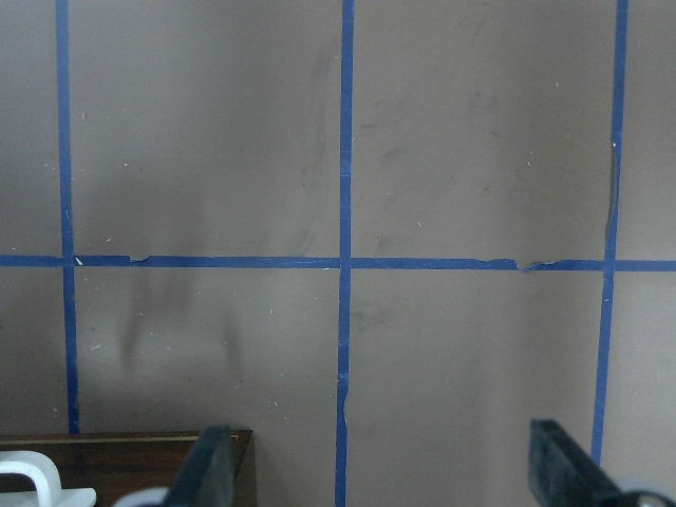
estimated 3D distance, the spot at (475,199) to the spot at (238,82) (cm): 22.9
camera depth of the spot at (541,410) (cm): 45.1
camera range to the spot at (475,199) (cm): 43.2
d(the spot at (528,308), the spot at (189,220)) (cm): 31.2
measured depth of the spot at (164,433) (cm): 44.3
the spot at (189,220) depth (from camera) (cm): 42.9
